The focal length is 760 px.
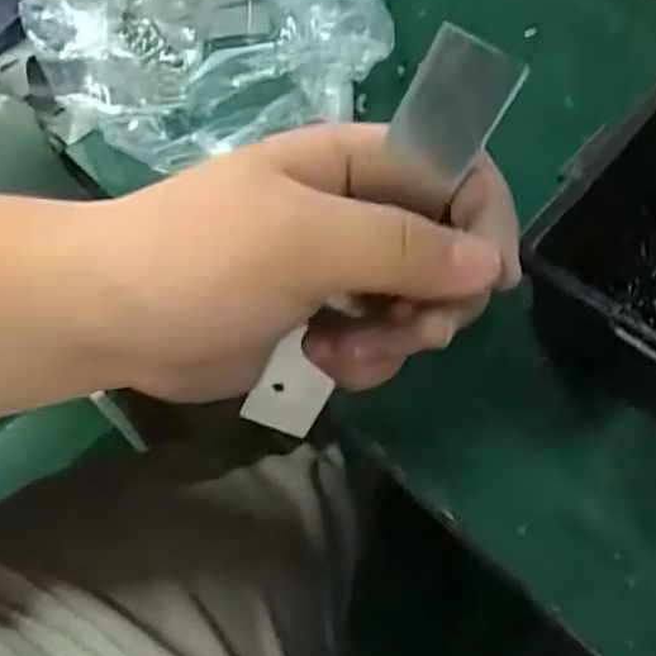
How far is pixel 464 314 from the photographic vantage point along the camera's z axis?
8.33 inches

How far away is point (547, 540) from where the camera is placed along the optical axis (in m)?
0.262

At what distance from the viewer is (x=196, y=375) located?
0.225 meters

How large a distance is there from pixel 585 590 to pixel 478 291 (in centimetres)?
11.9

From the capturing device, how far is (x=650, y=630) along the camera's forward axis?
244mm

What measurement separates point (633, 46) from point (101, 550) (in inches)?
16.23

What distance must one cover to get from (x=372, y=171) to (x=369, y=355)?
0.177 ft

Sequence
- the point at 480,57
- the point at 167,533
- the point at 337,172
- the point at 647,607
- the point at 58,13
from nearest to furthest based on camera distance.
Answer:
the point at 480,57, the point at 337,172, the point at 647,607, the point at 58,13, the point at 167,533

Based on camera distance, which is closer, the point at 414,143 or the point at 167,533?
the point at 414,143

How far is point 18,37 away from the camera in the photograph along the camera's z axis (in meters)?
0.357

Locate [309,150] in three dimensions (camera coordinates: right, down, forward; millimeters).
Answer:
(-5, -49, 210)

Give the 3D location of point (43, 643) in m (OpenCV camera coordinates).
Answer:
(-0.133, 0.147, 0.357)

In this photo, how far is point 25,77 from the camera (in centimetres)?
35.8

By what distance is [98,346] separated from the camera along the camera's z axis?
213mm

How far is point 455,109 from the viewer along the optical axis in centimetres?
20.1

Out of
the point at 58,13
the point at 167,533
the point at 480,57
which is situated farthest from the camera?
the point at 167,533

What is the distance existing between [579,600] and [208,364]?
14.6 centimetres

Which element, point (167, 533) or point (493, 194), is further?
point (167, 533)

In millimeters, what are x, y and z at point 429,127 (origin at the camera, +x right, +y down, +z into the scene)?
(28, -54, 204)

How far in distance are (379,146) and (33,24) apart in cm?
22.3

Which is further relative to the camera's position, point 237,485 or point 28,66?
point 237,485

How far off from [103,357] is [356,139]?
0.094 m

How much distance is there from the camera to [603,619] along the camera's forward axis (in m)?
0.246
